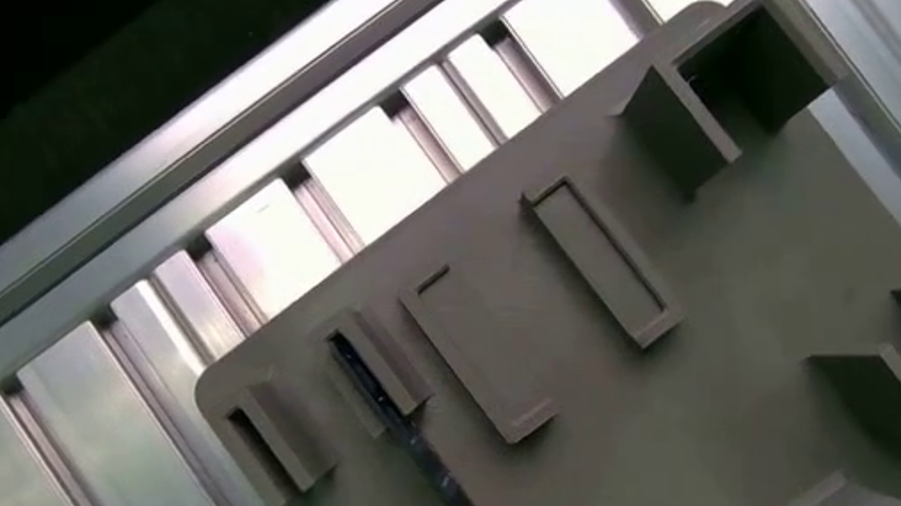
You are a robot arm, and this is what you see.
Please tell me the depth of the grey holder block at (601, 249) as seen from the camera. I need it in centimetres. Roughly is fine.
21 cm

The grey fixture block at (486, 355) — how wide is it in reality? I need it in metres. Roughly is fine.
0.02 m

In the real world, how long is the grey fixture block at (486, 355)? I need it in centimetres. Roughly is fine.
5 cm

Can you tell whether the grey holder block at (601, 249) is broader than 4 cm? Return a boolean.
false

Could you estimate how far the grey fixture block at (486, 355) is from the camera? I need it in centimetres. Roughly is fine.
21 cm

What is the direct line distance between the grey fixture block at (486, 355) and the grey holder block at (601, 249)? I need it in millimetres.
46 mm

